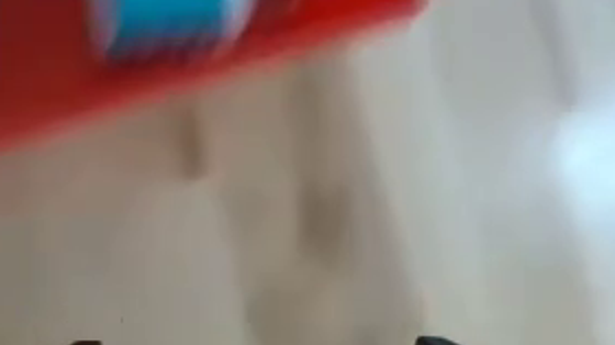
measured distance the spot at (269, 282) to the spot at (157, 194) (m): 0.043
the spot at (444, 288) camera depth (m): 0.243
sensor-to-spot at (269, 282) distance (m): 0.212
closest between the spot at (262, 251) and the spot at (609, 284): spot at (262, 251)
